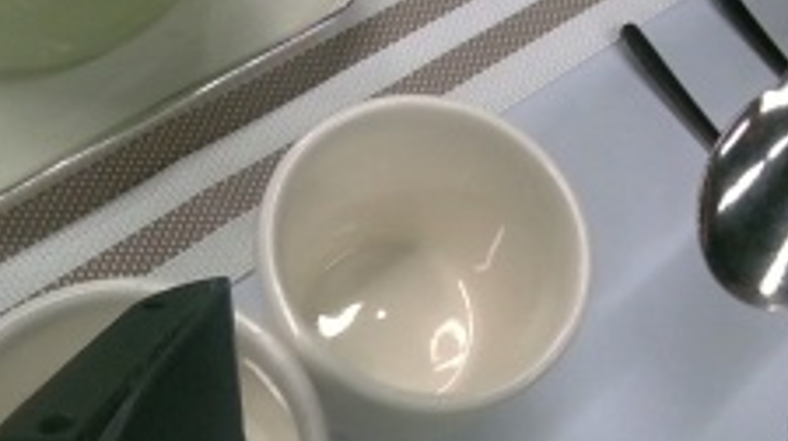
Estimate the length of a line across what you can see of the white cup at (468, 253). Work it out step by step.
Real span ≈ 6.1 cm
Opposite edges: (257, 253), (590, 253)
Apparent span = 590 - 257 = 333 px
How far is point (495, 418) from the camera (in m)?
0.201
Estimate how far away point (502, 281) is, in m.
0.188
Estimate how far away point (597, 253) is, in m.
0.224
